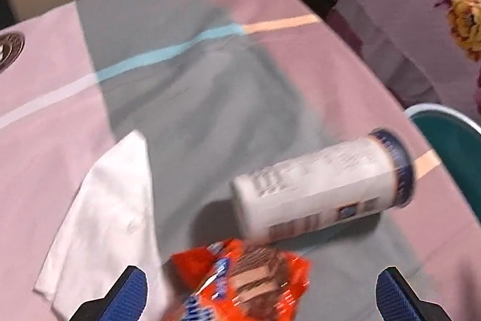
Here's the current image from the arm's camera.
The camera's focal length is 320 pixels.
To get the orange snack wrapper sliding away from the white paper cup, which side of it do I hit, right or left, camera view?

right

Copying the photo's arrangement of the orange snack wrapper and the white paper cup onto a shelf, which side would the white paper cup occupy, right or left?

right

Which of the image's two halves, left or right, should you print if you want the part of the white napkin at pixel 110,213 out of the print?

right

